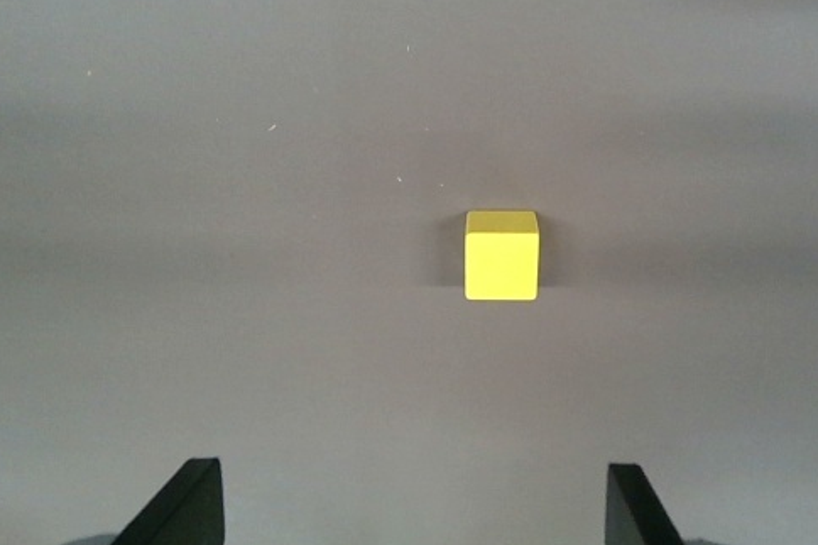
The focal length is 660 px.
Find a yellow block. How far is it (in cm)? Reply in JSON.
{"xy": [502, 237], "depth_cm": 43.4}
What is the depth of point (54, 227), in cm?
49.3
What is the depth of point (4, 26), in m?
0.440
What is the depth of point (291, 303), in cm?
51.1
